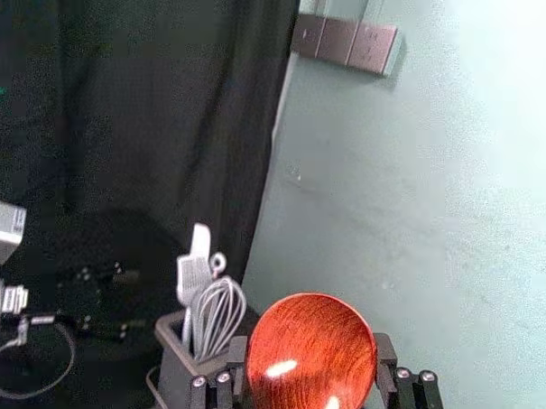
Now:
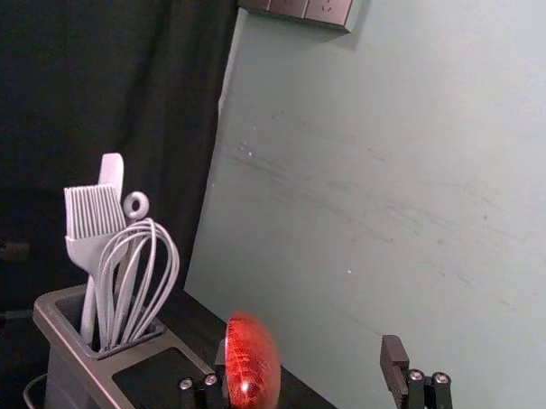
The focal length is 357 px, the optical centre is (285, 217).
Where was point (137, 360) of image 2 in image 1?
[219, 366]
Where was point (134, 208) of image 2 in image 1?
[216, 264]
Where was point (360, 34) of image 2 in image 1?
[397, 80]
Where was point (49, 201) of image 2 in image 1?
[137, 220]
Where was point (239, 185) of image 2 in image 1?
[290, 204]
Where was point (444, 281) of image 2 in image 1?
[469, 301]
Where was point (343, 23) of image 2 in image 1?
[381, 72]
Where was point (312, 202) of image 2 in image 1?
[353, 223]
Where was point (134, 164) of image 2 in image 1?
[200, 189]
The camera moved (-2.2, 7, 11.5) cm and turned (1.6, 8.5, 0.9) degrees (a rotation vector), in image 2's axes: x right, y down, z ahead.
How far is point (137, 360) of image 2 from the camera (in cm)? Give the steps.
Same point in image 1: (219, 366)
Lens distortion: small
Without the rotation = (219, 366) rotated by (-1.6, -8.5, -0.9) degrees = (164, 386)
Disparity in x = 164 - 137 = 27 px
Pixels from centre = 164 - 285 = -121 px
Depth = (focal length * move right - pixels from centre * move ahead) / disparity = (357 * (-2.2) - (-121) * 11.5) / 27 = (-785.4 - (-1391.5)) / 27 = 606.1 / 27 = 22.4 cm
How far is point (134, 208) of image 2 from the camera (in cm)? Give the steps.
Same point in image 1: (216, 264)
Lens distortion: small
Without the rotation = (216, 264) rotated by (-1.6, -8.5, -0.9) degrees = (159, 278)
Disparity in y = 278 - 208 = 70 px
Pixels from centre = 278 - 217 = 61 px
Depth = (focal length * move down - pixels from centre * move ahead) / disparity = (357 * 7 - 61 * 11.5) / 70 = (2499 - 701.5) / 70 = 1797.5 / 70 = 25.7 cm
